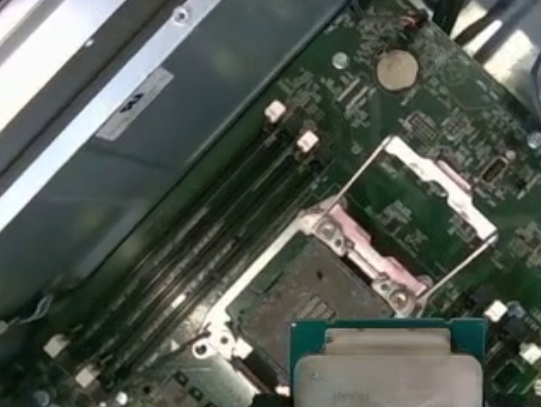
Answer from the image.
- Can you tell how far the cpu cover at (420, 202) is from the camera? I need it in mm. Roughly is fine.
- 318 mm
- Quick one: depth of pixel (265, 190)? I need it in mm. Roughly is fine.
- 324 mm
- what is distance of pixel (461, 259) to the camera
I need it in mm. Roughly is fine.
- 316 mm
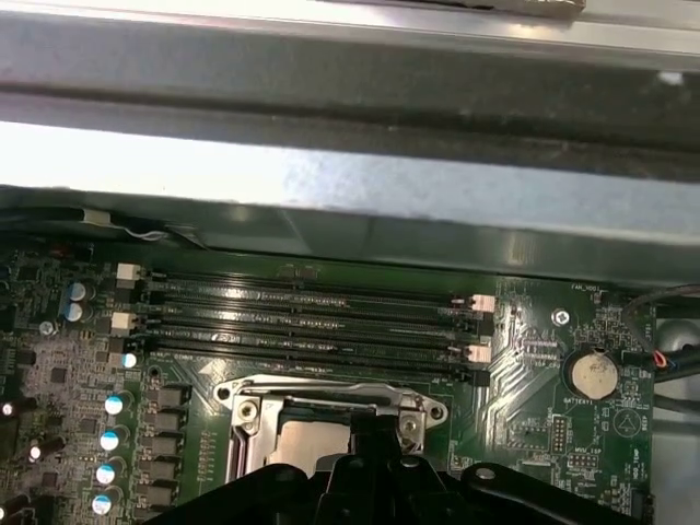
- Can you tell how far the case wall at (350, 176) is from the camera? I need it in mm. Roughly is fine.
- 46 mm
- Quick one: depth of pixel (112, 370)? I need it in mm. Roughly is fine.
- 191 mm
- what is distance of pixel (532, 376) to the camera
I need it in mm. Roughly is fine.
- 191 mm
